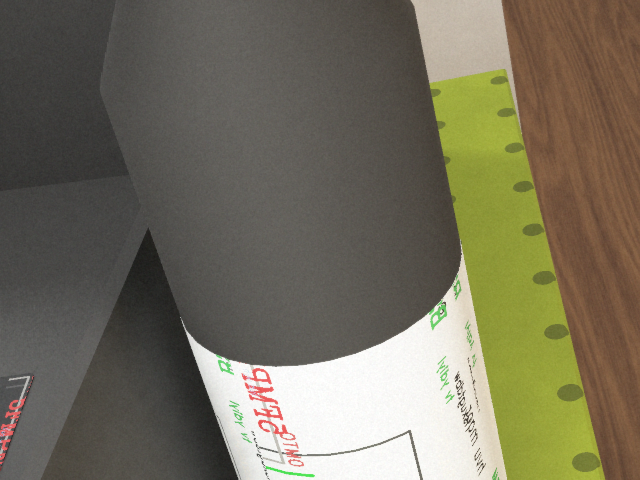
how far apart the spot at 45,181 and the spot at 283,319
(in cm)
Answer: Taking depth into account, the spot at 45,181 and the spot at 283,319 are 49.2 centimeters apart.
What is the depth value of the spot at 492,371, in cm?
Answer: The z-distance from the camera to the spot at 492,371 is 56.5 centimeters.
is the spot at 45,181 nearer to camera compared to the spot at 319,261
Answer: no
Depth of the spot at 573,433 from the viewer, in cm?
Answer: From the lens, the spot at 573,433 is about 52.2 centimeters away.
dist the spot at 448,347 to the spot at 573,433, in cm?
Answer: Measured in 3D, the distance from the spot at 448,347 to the spot at 573,433 is 17.6 centimeters.
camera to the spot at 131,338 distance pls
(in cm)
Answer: The spot at 131,338 is at a depth of 37.6 centimeters.
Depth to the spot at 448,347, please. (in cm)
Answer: The distance from the camera to the spot at 448,347 comes out to 36.7 centimeters.
